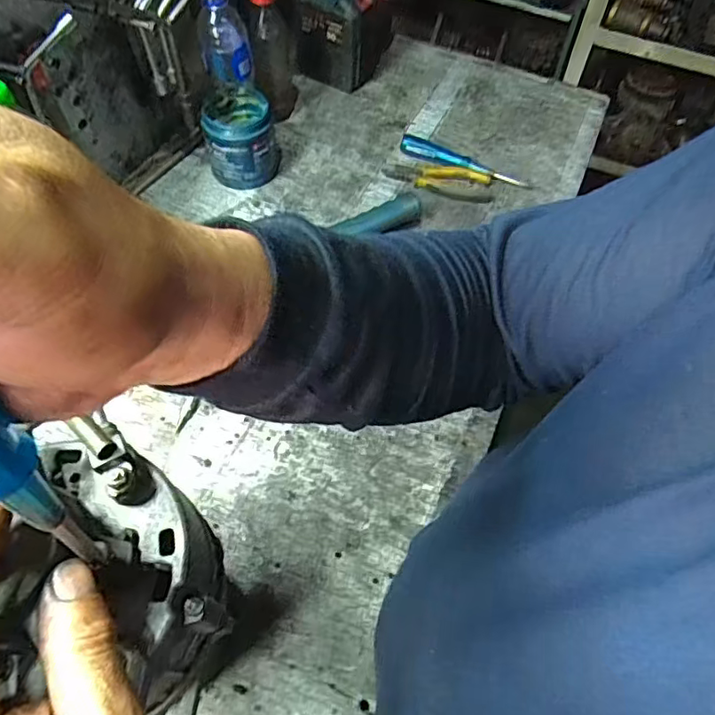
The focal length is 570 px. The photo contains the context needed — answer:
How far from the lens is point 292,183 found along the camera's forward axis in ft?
2.588

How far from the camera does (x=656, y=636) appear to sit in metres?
0.208

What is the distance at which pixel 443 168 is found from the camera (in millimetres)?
795

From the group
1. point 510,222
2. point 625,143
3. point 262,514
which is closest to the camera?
point 510,222

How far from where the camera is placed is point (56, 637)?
22.1 cm

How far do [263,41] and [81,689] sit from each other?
0.760 meters

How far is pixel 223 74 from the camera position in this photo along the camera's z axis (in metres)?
0.722

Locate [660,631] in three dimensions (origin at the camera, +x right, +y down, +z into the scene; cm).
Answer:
(10.9, 9.8, 20.7)

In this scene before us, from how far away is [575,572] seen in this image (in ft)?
0.794

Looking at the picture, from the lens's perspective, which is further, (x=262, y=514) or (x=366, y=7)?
(x=366, y=7)

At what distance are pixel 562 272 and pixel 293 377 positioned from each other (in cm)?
14.5

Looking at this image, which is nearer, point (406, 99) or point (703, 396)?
point (703, 396)

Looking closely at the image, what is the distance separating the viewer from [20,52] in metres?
0.546

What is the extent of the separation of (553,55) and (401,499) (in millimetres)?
1469

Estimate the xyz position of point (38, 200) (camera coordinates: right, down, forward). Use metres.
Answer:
(-0.056, -0.028, 0.101)

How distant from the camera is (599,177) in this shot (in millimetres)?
1417

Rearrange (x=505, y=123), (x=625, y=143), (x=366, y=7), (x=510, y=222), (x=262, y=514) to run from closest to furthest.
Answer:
(x=510, y=222) → (x=262, y=514) → (x=366, y=7) → (x=505, y=123) → (x=625, y=143)

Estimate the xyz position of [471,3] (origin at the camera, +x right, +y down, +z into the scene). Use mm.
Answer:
(309, -957, 1468)

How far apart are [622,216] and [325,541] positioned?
0.408 metres

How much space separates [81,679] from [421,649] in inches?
6.97

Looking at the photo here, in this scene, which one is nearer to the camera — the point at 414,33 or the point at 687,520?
the point at 687,520

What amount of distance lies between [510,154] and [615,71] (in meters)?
0.759

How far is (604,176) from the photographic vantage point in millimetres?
1425
